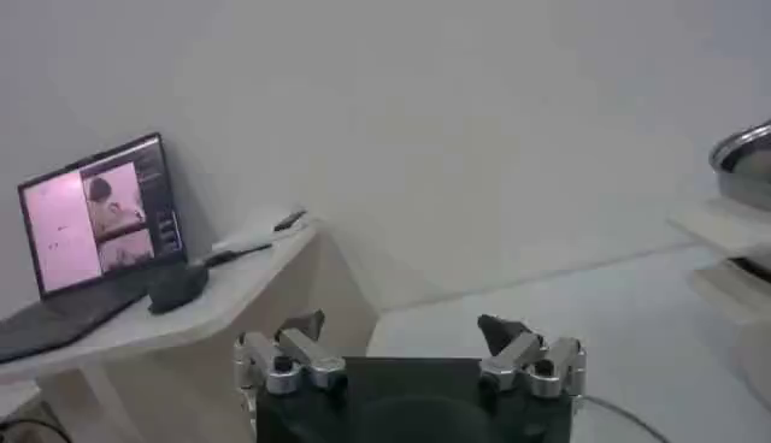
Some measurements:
<question>Which one is more distant from the lens: the laptop located at (98, 206) or the mouse located at (177, 288)?</question>
<answer>the laptop</answer>
<question>How far is the laptop located at (98, 206) from the mouse located at (177, 288)? Give it in millimetres.</question>
<answer>433 millimetres</answer>
<question>Width across the mouse located at (177, 288), please. Give it in millimetres.</question>
<answer>77 millimetres</answer>
